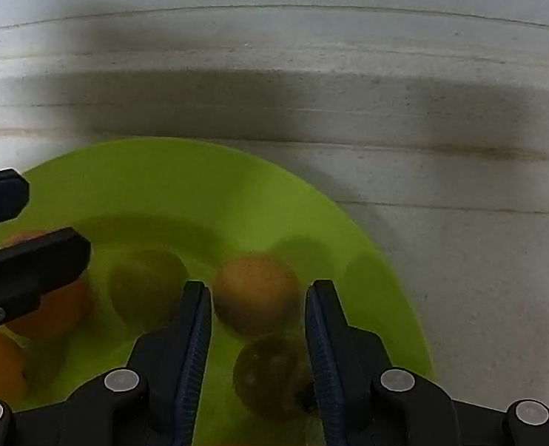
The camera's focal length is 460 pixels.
<question>Compared to the spot at pixel 109,413, how much farther from the lens is the raised ledge at 325,77? Round it. Use a full sentence.</question>
<answer>The range offset of the raised ledge at 325,77 beyond the spot at pixel 109,413 is 10 centimeters.</answer>
<question>Compared to the tan fruit at 256,293, how much farther from the lens is the lime-green plate at 176,172? Round it. Use a full sentence.</question>
<answer>The range offset of the lime-green plate at 176,172 beyond the tan fruit at 256,293 is 7 centimeters.</answer>
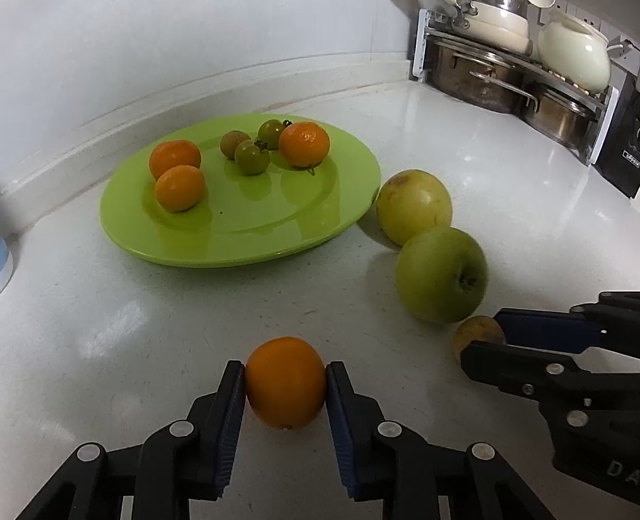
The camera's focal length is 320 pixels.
<question>Compared to the orange at 286,383, how much farther from the lens is the green plate at 237,250? Round it. Use a full sentence.</question>
<answer>The range offset of the green plate at 237,250 beyond the orange at 286,383 is 7 centimeters.</answer>
<question>Compared to the spot at pixel 112,466, how much farther from the lens is the spot at pixel 323,414? Round it. Use a full sentence.</question>
<answer>The range offset of the spot at pixel 323,414 beyond the spot at pixel 112,466 is 7 centimeters.</answer>
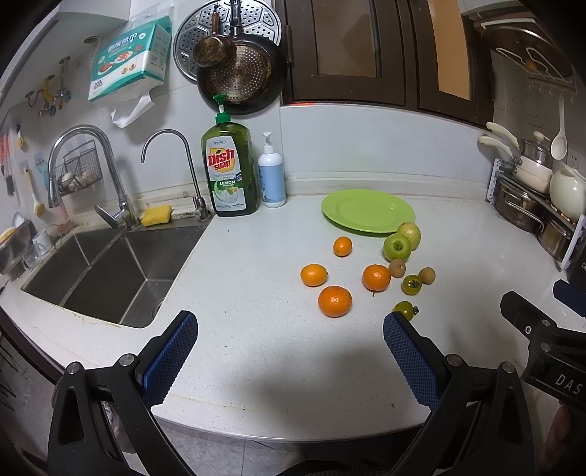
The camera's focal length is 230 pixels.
<question>Compared to the spot at pixel 245,276, how much farther from the lens is the spot at pixel 323,171? Round it. Use a full sentence.</question>
<answer>The range offset of the spot at pixel 323,171 beyond the spot at pixel 245,276 is 24 centimeters.</answer>
<question>Compared to the green apple at 396,246, how much farther from the lens is the sink at 99,270? Round it. Use a full sentence.</question>
<answer>The range offset of the sink at 99,270 beyond the green apple at 396,246 is 13 centimeters.</answer>
